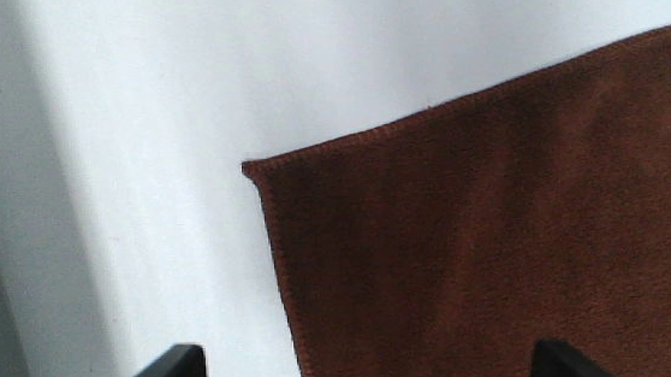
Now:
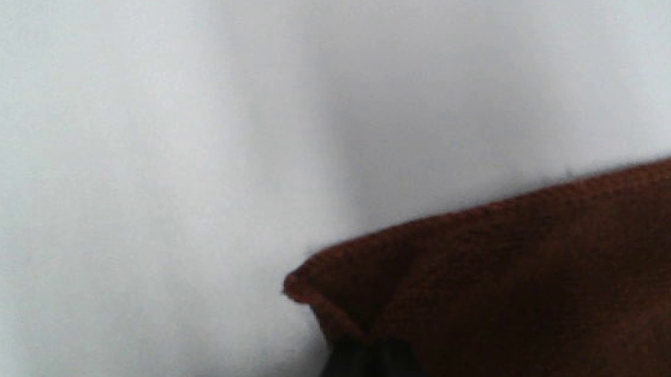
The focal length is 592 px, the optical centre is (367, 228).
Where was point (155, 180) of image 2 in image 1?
[228, 24]
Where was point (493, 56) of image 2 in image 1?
out of view
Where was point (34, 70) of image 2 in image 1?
out of view
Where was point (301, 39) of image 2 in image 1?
out of view
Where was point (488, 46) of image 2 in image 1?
out of view
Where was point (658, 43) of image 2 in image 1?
out of view
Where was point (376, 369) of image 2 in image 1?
on the gripper
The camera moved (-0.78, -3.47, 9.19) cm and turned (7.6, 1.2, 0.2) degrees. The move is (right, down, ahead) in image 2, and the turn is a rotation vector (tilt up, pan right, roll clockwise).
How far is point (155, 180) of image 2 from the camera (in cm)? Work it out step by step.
Same point in image 1: (228, 24)
Lens distortion: small
With the camera's turn undone = (228, 24) rotated by (-7.6, -1.2, -0.2) degrees = (219, 108)
Disparity in y = 108 - 180 = -72 px
Pixels from centre = 108 - 228 = -120 px
Depth = (focal length * move down - pixels from centre * move ahead) / disparity = (592 * (-3.47) - (-120) * 9.19) / (-72) = (-2054.24 - (-1102.8)) / (-72) = -951.44 / (-72) = 13.2 cm
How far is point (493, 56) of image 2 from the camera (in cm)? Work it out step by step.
Same point in image 1: out of view, so can't triangulate
Depth by eye ≈ 13.9 cm
